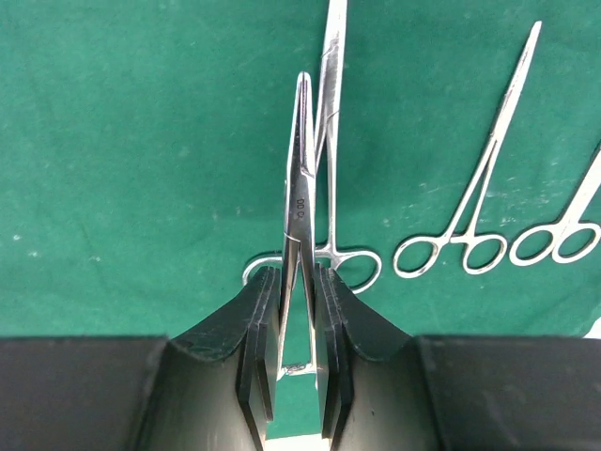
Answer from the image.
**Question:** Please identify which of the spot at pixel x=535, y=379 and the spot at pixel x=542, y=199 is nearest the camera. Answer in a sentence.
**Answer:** The spot at pixel x=535, y=379 is closer to the camera.

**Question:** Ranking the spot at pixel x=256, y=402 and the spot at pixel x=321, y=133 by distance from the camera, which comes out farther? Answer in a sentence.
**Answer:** The spot at pixel x=321, y=133 is more distant.

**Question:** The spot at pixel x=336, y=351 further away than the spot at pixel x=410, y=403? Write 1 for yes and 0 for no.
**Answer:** 1

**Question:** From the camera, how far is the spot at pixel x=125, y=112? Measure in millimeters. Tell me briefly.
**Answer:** 132 millimetres, roughly.

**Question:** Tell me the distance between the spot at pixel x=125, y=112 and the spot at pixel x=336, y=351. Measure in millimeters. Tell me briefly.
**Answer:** About 115 millimetres, straight-line.

